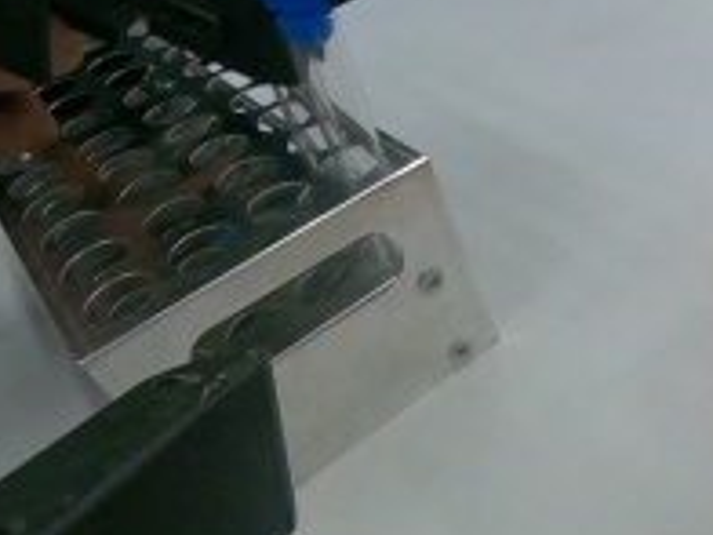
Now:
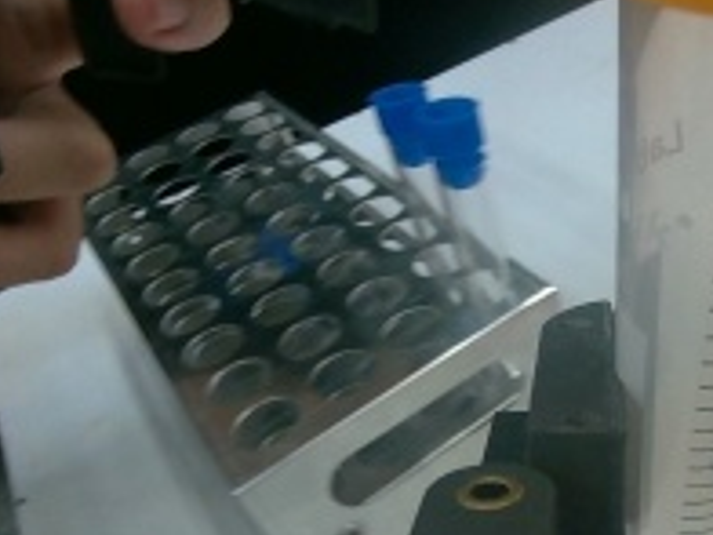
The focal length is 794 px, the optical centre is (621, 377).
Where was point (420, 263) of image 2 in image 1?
[292, 145]
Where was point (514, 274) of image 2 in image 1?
[386, 146]
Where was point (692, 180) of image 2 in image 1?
moved
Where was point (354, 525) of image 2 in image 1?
hidden
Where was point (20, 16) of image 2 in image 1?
out of view
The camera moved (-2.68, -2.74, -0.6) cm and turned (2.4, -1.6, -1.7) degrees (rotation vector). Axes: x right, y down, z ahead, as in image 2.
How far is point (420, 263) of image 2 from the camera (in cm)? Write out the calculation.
Same point in image 1: (292, 145)
Lens distortion: small
Without the rotation = (292, 145) rotated by (-2.4, 1.6, 1.7) degrees = (328, 174)
Shift in x = 328 − 420 = -92 px
Pixels from centre = 328 − 621 = -293 px
Depth = (focal length × move right − pixels from centre × move ahead) ÷ shift = (794 × (-2.68) − (-293) × (-0.6)) ÷ (-92) = (-2127.92 − 175.8) ÷ (-92) = -2303.72 ÷ (-92) = 25.0 cm
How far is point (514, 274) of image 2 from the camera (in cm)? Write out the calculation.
Same point in image 1: (386, 146)
Lens distortion: small
Without the rotation = (386, 146) rotated by (-2.4, 1.6, 1.7) degrees = (419, 177)
Shift in y = 177 − 274 = -97 px
Pixels from centre = 177 − 377 = -200 px
Depth = (focal length × move down − pixels from centre × move ahead) ÷ shift = (794 × (-2.74) − (-200) × (-0.6)) ÷ (-97) = (-2175.56 − 120) ÷ (-97) = -2295.56 ÷ (-97) = 23.7 cm
